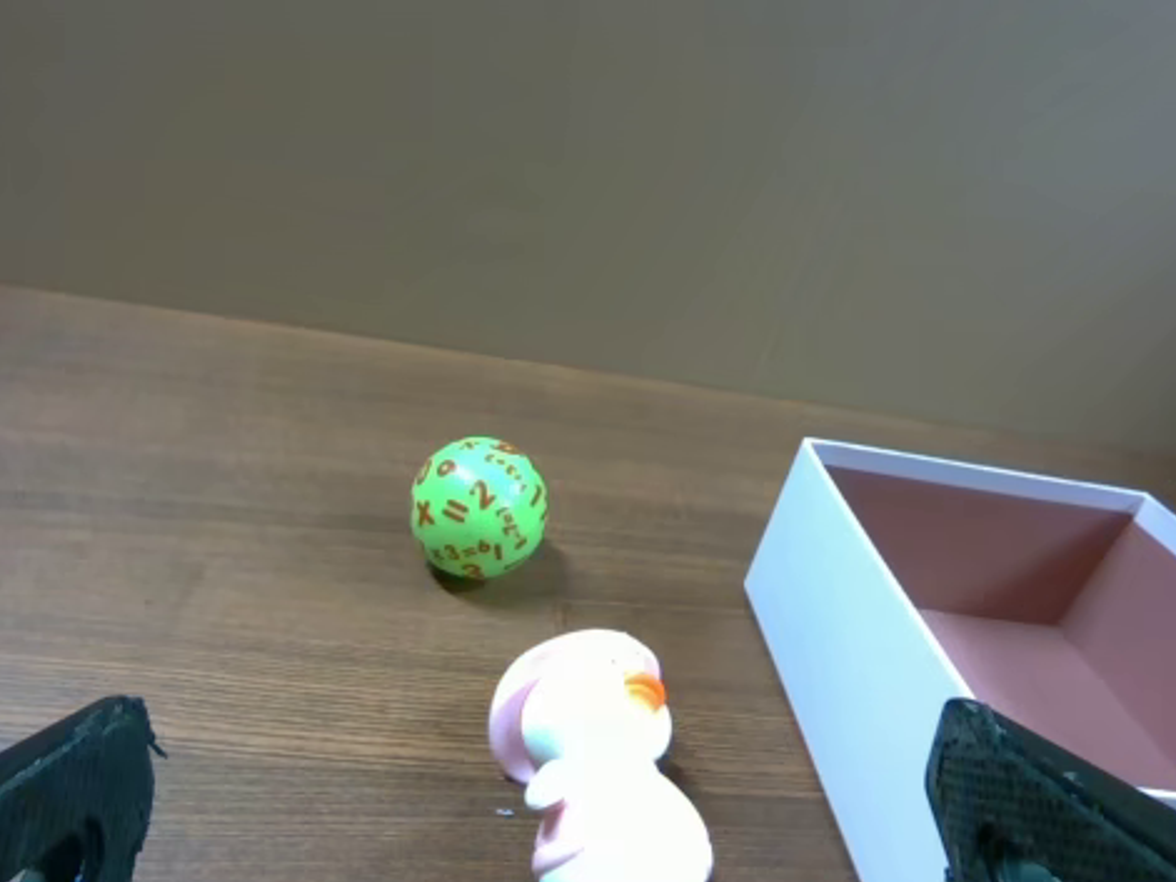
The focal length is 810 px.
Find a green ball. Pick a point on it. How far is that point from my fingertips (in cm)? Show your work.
Where the fingertips would meet: pixel (540, 738), depth ≈ 9.5 cm
Green ball: pixel (480, 498), depth ≈ 35.2 cm
Ahead = object depth - fingertip depth = 35.2 - 9.5 = 25.7 cm
Right of the fingertips ≈ -2.8 cm
Down from the fingertips ≈ -1.3 cm
Straight-line distance = √(ahead² + right² + down²) = √(25.7² + (-2.8)² + (-1.3)²) = 25.9 cm
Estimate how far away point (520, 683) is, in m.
0.286
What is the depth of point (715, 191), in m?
0.565
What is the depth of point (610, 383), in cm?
61.6
